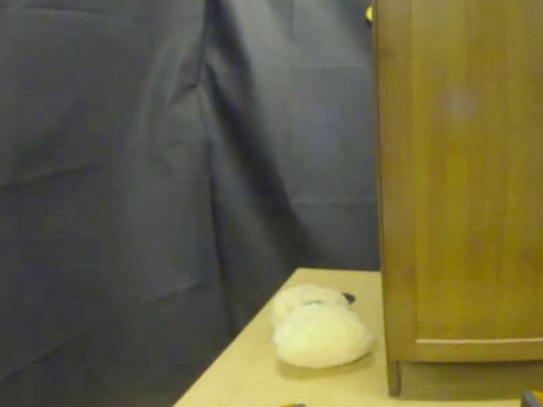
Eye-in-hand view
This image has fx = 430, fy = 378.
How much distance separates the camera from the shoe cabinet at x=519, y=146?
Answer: Approximately 34 cm.
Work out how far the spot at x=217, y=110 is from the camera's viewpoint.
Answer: Approximately 117 cm.
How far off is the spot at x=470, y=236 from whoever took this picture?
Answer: 39 cm from the camera.
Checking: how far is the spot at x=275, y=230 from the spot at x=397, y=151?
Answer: Roughly 84 cm.
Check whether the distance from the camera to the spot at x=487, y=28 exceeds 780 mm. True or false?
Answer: false
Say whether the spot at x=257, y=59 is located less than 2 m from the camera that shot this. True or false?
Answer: true
